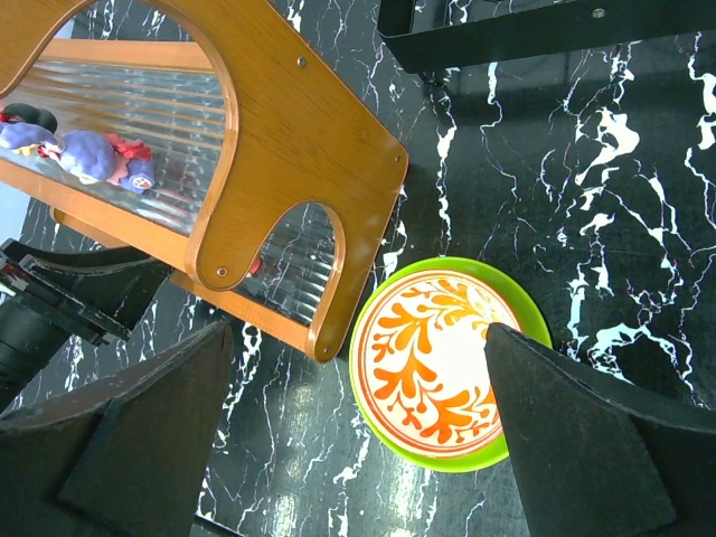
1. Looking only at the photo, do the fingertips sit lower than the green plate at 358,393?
No.
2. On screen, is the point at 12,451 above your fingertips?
No.
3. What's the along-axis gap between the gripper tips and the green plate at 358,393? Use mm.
The green plate at 358,393 is 48 millimeters ahead.
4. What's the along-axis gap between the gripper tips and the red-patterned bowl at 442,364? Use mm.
The red-patterned bowl at 442,364 is 71 millimeters ahead.
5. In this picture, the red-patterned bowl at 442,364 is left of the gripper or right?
Right.
